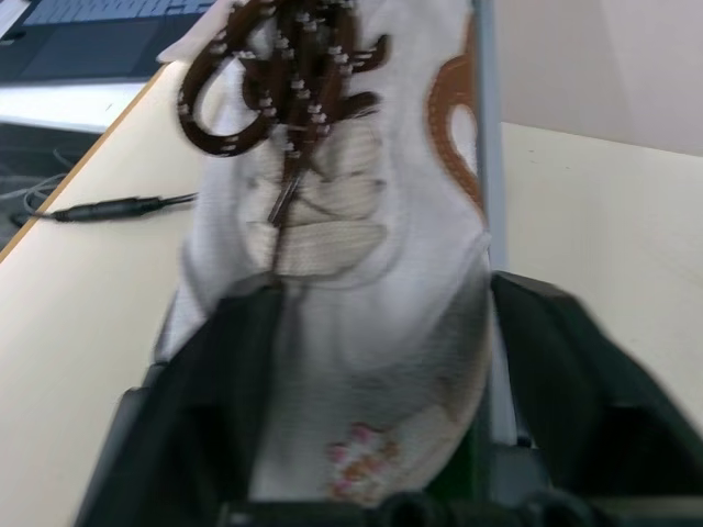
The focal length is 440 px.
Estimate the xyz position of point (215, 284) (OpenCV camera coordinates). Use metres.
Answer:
(-0.031, 0.005, 0.099)

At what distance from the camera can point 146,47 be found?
40.7 cm

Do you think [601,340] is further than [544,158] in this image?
No

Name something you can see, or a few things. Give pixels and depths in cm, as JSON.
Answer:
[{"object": "white shoe", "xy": [352, 276], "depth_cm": 9.5}]

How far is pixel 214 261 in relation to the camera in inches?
3.95

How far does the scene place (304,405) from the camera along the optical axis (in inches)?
3.72

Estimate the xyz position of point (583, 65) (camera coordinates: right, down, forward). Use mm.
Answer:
(145, -125, 268)

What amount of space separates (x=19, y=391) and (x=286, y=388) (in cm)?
17.4

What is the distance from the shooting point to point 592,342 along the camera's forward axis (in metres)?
0.072

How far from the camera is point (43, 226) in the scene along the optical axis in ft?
0.830

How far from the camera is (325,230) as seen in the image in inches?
3.80

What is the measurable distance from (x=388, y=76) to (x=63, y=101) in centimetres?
40.7

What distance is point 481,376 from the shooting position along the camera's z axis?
94 mm

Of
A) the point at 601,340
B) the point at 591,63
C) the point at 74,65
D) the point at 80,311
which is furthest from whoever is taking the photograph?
the point at 74,65

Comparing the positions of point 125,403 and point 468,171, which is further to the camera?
point 468,171

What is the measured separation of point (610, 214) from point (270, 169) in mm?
182

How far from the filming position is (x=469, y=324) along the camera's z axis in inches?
3.78

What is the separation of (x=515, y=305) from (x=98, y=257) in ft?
0.746
